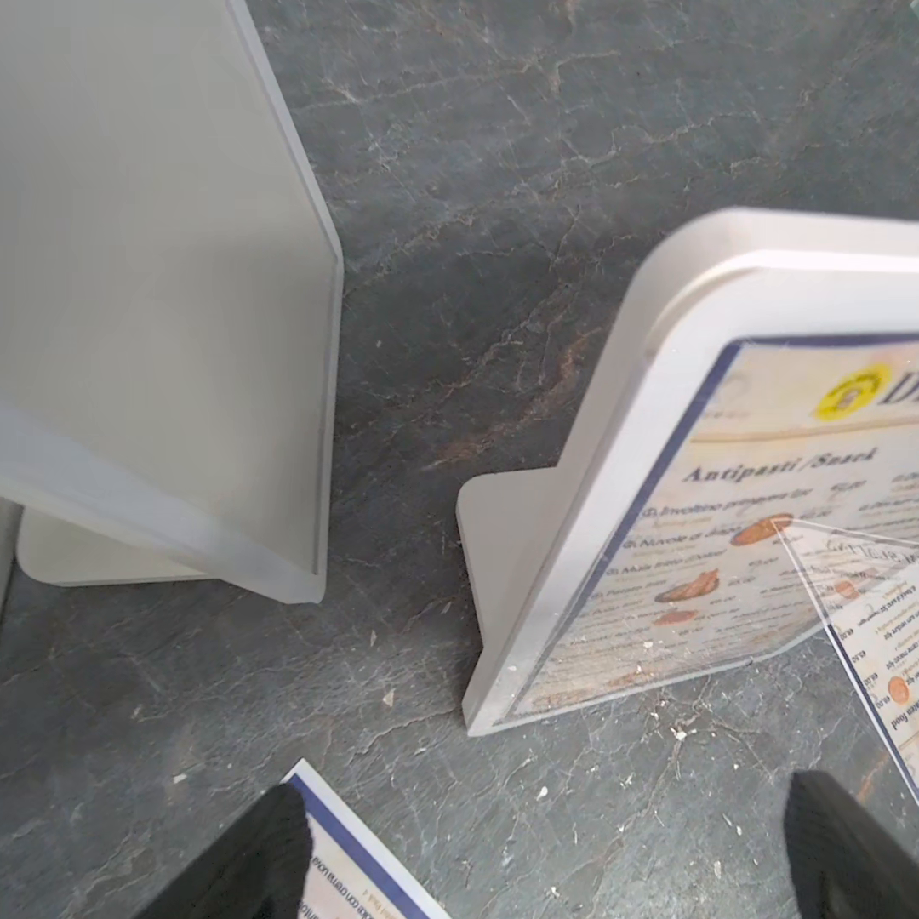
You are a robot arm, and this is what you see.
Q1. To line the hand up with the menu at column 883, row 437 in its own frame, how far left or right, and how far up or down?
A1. It's 7.0 centimetres right and 4.5 centimetres up in the gripper's frame.

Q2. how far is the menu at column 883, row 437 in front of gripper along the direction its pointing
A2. Estimated 4.6 centimetres.

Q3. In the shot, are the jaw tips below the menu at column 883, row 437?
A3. Yes.

